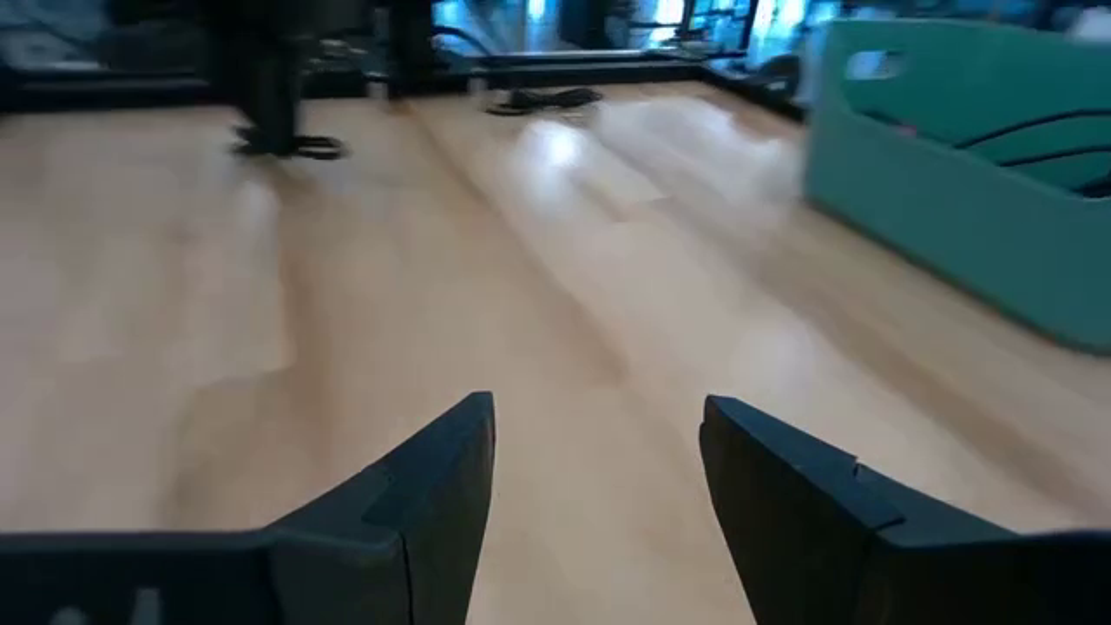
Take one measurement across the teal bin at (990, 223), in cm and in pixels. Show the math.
True span: about 19.1 cm
Edge pixels: (804, 180), (1075, 188)
Apparent span = sqrt((1075 - 804)^2 + (188 - 180)^2) = 271 px
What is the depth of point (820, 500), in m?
0.07
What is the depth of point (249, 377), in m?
0.24
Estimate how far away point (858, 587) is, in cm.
6.2
